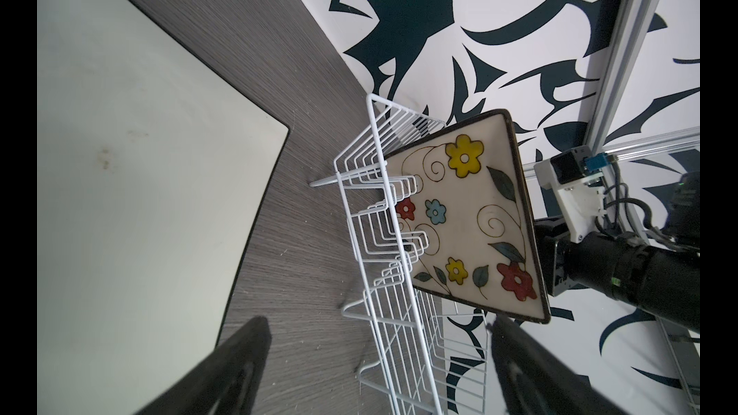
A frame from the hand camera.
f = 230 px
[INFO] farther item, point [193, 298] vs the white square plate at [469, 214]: the white square plate at [469, 214]
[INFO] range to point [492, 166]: 0.249 m
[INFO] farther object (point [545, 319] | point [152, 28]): point [545, 319]
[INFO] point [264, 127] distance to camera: 0.226 m
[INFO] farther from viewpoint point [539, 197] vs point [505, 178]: point [539, 197]
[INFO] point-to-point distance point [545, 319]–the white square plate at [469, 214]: 0.122 m
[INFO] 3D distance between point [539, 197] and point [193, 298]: 0.779 m
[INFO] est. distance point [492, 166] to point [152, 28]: 0.307 m
